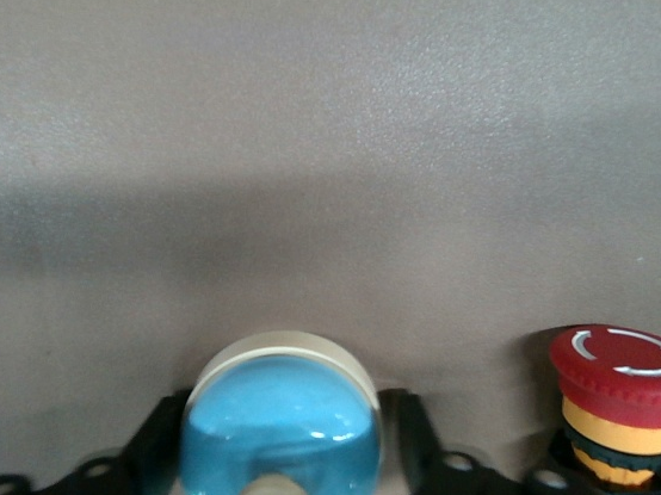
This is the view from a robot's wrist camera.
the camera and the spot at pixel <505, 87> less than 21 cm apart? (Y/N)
Y
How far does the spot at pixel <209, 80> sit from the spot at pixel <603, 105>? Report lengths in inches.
4.6 in
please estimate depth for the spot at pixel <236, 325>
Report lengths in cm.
14.7 cm
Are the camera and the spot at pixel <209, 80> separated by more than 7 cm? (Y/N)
Y
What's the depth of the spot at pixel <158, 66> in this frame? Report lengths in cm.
13.2 cm
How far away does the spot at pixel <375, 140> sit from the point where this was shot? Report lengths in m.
0.138 m
